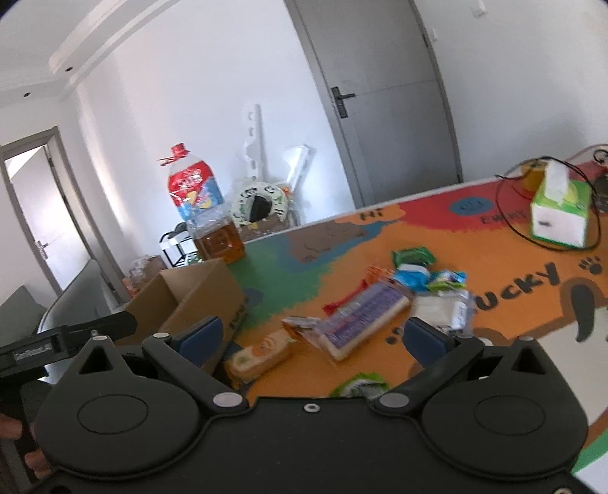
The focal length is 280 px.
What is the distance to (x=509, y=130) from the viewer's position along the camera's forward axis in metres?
1.029

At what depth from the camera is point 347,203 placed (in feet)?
6.936

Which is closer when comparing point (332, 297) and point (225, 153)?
point (332, 297)

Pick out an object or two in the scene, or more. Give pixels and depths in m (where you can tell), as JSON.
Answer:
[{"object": "red-orange packet", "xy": [374, 275], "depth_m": 0.387}, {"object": "long clear-wrapped purple pack", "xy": [361, 315]}, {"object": "tissue box", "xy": [559, 212]}, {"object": "oil bottle", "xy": [207, 212], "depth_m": 0.587}, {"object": "pale clear bag", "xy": [440, 311]}, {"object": "small crumpled wrapper", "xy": [301, 324], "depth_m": 0.346}]

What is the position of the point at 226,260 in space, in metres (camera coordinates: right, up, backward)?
(-0.198, -0.022, -0.639)

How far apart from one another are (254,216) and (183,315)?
5.385 feet

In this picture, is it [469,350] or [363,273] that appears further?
[363,273]

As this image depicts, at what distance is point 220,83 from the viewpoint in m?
1.749

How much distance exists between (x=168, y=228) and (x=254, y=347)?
2.411 metres

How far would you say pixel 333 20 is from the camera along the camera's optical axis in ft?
4.838

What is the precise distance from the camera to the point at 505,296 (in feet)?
0.934

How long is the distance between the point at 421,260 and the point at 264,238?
0.436 metres

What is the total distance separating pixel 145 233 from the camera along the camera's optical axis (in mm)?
2425

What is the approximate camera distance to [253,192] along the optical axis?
5.831 feet

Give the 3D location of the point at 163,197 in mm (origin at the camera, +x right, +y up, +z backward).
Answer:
(-1300, 467, -2225)

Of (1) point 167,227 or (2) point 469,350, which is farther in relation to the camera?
(1) point 167,227

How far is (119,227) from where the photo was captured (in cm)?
243.7

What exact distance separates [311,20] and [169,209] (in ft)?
6.339
